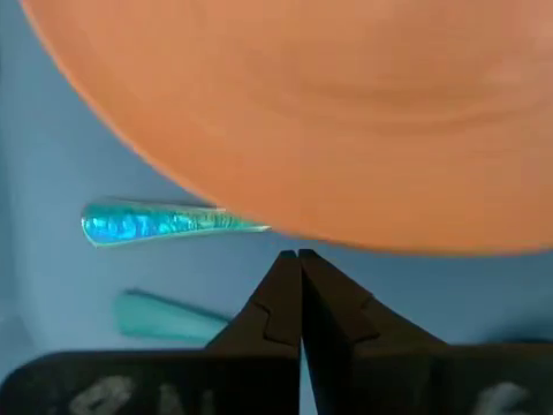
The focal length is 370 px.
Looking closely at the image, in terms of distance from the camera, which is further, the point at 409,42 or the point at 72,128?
the point at 72,128

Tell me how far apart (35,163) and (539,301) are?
20.6 centimetres

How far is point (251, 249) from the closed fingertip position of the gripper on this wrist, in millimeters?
35

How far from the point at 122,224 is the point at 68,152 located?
0.04 metres

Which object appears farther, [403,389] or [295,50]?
[295,50]

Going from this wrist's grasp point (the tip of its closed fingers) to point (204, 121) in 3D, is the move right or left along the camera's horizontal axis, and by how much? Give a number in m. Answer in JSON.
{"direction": "left", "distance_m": 0.032}

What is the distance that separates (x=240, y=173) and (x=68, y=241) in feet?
0.33

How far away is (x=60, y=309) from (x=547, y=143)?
210 millimetres

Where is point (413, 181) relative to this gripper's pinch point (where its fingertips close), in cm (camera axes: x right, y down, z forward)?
(3.6, -2.6, 0.8)

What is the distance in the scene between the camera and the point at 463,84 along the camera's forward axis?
0.385ft

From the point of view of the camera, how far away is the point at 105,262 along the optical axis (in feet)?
0.55

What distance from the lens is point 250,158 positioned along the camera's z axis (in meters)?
0.13

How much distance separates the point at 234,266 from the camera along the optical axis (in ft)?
0.47

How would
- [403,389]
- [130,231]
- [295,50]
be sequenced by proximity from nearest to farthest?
[403,389], [295,50], [130,231]

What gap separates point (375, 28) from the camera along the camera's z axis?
0.12 metres

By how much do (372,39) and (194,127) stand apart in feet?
0.22

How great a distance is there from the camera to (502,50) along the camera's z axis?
0.11 metres

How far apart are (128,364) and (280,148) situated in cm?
10.4

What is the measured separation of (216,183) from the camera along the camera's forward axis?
126 millimetres

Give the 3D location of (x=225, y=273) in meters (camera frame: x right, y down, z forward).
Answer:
(-0.020, 0.026, 0.147)

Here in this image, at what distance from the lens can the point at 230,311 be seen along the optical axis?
0.487 ft

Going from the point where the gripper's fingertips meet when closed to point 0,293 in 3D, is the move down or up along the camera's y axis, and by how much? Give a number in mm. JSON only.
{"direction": "down", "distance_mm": 25}

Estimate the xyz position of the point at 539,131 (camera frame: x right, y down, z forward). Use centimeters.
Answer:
(7.6, -2.2, 11.0)

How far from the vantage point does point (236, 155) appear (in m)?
0.13

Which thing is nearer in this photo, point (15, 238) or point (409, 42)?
point (409, 42)

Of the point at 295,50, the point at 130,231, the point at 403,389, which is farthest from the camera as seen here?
the point at 130,231

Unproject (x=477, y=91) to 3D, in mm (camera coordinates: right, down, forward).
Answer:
(62, -36, 117)
